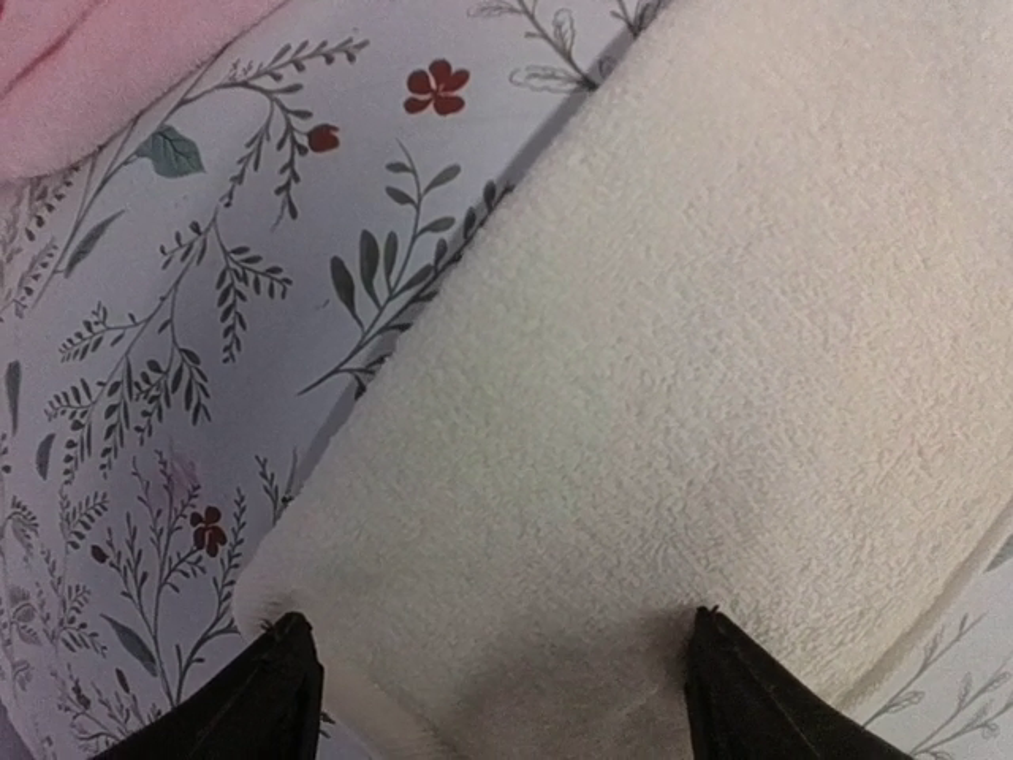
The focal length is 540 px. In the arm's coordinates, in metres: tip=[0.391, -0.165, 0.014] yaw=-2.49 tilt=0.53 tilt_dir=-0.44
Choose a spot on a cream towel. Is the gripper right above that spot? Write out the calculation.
Cream towel: at (665, 363)
Spot straight below the gripper: (510, 633)
Offset right in the picture ≈ 0.028 m
Offset up in the picture ≈ 0.054 m
Picture right, in the arm's axes = (cos(yaw), sin(yaw)) = (cos(-2.49), sin(-2.49)) = (-0.795, -0.606)
Picture up, in the arm's axes = (-sin(yaw), cos(yaw)) = (0.606, -0.795)
Move = offset right × picture right + offset up × picture up = 0.028 × (-0.795, -0.606) + 0.054 × (0.606, -0.795) = (0.010, -0.060) m
Target = tip + move = (0.391, -0.165) + (0.010, -0.060) = (0.401, -0.225) m
Distance to move = √(0.010² + (-0.060)²) = 0.061 m
Lined up (within 0.02 m)? 0.061 ≥ 0.02, so no
